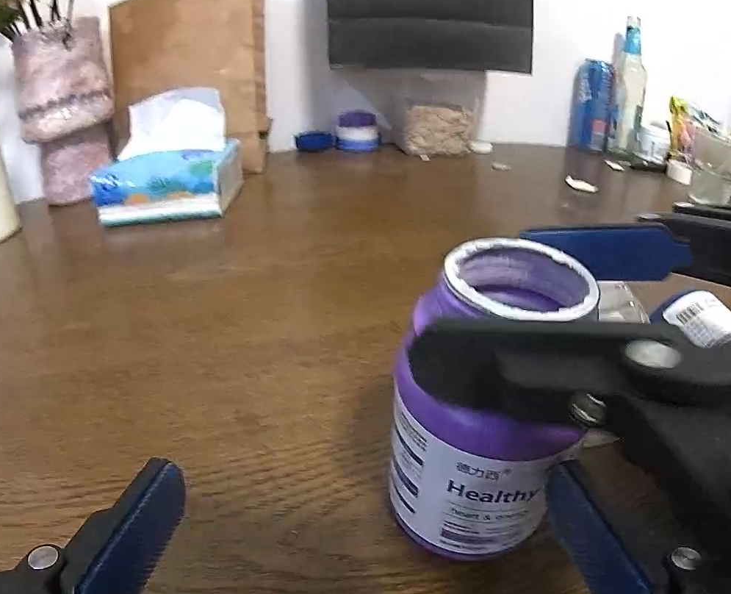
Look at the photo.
what depth is the blue-capped bottle at pixel (698, 319) at
Reply in plain English.
Estimated at 164 millimeters.
what depth is the brown table at pixel (235, 337) at
Reply in plain English.
Estimated at 252 millimeters.
what depth is the purple cup at pixel (463, 477) at
Reply in plain English.
Estimated at 112 millimeters.
what depth is the spot at (237, 74) at
Reply in plain English.
Estimated at 484 millimeters.
what depth is the spot at (119, 307) at
Reply in plain English.
Estimated at 280 millimeters.
what depth is the spot at (276, 476) at
Reply in plain English.
Estimated at 173 millimeters.
From where the camera is, is the spot at (313, 453) the more distant one compared to the spot at (248, 130)?
no
